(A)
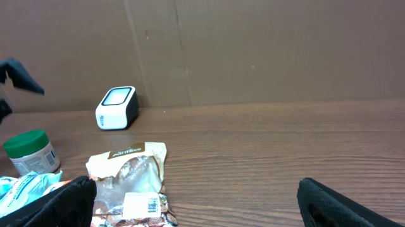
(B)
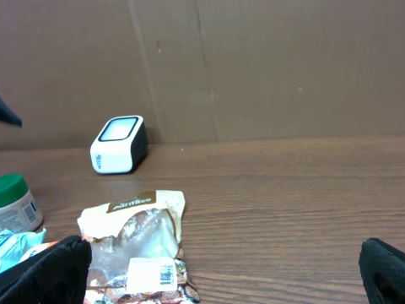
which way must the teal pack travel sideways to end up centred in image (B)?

Right

